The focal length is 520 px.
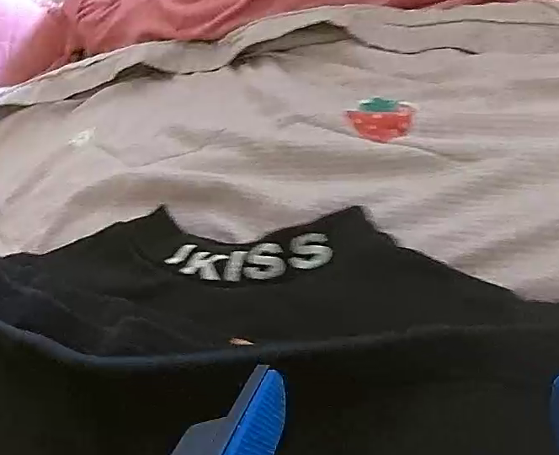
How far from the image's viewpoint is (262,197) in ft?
1.05

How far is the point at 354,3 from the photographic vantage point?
0.50 meters

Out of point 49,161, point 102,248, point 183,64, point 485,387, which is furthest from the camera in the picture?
point 183,64

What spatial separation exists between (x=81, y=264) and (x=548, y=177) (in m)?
0.29

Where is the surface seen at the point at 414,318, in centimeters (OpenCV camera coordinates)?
(5.7, 3.9, 21.2)

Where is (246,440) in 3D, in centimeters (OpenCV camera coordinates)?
(-0.8, 4.1, 9.5)

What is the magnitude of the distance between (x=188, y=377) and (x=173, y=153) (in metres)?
0.26

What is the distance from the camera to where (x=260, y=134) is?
37.3 cm

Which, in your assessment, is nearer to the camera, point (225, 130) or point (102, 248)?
point (102, 248)

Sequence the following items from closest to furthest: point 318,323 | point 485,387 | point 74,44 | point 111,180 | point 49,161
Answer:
point 485,387
point 318,323
point 111,180
point 49,161
point 74,44

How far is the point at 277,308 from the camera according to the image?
0.791 ft

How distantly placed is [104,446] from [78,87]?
47.5 cm

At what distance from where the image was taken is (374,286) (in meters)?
0.23

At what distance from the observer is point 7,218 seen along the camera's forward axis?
419 mm

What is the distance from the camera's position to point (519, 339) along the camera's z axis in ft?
0.54

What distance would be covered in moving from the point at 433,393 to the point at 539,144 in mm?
193

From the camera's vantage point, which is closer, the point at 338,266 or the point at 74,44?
the point at 338,266

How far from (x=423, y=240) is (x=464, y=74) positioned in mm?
186

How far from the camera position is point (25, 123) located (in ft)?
1.82

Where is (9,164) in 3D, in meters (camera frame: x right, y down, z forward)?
(-0.302, -0.069, 0.511)

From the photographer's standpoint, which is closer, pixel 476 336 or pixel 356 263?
pixel 476 336

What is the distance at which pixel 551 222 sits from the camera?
239 mm

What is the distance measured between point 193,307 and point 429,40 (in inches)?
12.57
